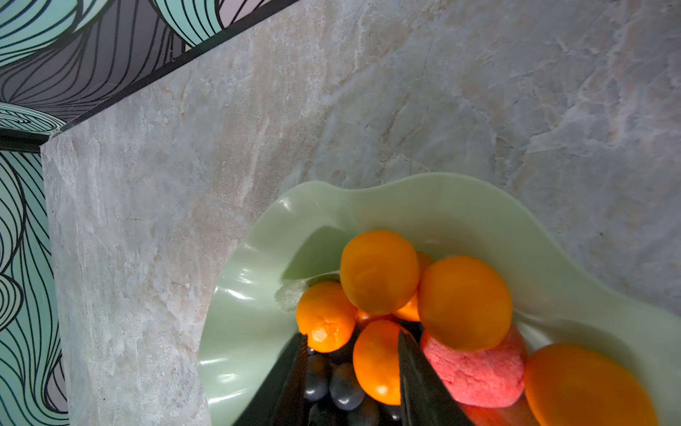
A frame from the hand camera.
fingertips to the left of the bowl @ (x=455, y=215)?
yep
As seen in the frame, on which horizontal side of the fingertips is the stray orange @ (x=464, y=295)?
right
